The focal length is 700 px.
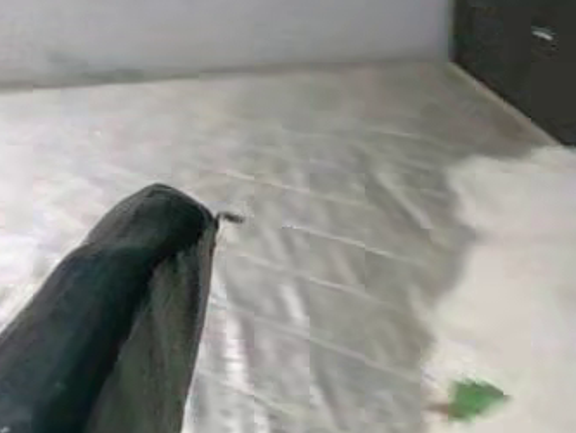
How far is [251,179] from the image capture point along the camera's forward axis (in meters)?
1.057

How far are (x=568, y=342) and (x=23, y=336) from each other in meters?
0.481

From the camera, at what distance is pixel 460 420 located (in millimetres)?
473

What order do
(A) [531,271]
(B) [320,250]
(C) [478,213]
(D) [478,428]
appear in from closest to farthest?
(D) [478,428] < (A) [531,271] < (C) [478,213] < (B) [320,250]

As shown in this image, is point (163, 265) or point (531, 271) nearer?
point (163, 265)

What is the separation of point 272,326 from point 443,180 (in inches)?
15.92

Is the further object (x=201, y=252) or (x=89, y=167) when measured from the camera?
(x=89, y=167)

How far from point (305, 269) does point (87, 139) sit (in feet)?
1.829

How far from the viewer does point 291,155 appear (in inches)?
44.59

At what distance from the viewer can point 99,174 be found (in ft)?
3.604

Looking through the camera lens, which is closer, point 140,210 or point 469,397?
point 140,210

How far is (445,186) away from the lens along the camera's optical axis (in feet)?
3.316

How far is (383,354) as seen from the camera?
0.706 m

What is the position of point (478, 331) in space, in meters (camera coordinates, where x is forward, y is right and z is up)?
(0.534, 0.147, -0.089)

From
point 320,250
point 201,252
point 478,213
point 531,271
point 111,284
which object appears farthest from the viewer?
point 320,250

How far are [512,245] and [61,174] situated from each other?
2.427ft

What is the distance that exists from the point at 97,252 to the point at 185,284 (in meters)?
0.014

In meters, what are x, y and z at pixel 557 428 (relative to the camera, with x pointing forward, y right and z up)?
(0.437, 0.172, -0.136)

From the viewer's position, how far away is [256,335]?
2.436ft

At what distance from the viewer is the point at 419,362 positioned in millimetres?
691

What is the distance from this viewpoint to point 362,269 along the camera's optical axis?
83.7 centimetres

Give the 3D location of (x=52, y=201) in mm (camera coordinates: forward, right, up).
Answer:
(1026, -327, 21)

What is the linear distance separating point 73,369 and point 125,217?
0.088ft
